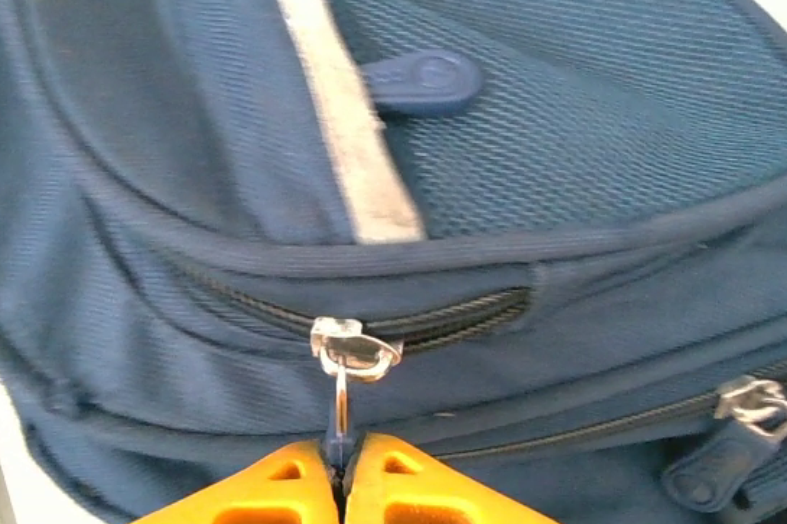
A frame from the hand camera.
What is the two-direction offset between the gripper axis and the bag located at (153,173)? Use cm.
Go 3 centimeters left and 4 centimeters up.
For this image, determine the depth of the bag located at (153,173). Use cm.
The depth is 9 centimeters.
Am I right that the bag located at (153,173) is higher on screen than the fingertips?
Yes.
